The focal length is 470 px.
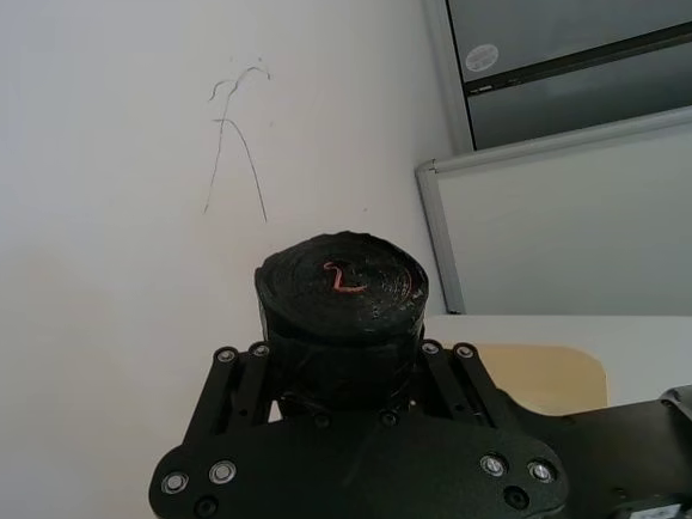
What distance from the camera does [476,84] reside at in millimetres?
988

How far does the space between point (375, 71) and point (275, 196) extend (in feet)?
0.993

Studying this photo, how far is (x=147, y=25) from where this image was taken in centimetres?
28.5

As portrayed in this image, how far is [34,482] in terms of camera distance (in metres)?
0.225

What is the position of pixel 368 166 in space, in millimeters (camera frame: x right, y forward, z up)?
(28, 604, 118)

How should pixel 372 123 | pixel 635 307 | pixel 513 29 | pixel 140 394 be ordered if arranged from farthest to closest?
pixel 513 29, pixel 635 307, pixel 372 123, pixel 140 394

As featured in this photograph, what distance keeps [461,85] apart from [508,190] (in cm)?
36.7

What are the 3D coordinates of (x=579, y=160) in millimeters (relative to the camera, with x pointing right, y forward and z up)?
(339, 693, 144)

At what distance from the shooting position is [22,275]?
0.717 ft

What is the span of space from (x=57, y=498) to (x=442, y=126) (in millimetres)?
886

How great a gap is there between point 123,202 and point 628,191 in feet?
2.243

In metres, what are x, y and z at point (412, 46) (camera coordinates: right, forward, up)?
(0.109, 0.773, 0.349)

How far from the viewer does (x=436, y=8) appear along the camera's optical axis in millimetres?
889

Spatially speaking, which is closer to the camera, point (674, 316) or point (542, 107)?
point (674, 316)

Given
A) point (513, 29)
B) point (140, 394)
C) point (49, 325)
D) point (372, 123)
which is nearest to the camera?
point (49, 325)

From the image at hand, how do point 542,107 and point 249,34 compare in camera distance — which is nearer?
point 249,34

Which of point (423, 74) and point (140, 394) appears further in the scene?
point (423, 74)

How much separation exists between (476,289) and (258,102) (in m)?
0.552

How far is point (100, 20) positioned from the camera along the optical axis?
25.6cm

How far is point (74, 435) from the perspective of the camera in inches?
9.64

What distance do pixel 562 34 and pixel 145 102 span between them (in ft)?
2.898

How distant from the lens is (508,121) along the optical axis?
994 millimetres

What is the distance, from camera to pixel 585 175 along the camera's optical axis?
0.697 meters
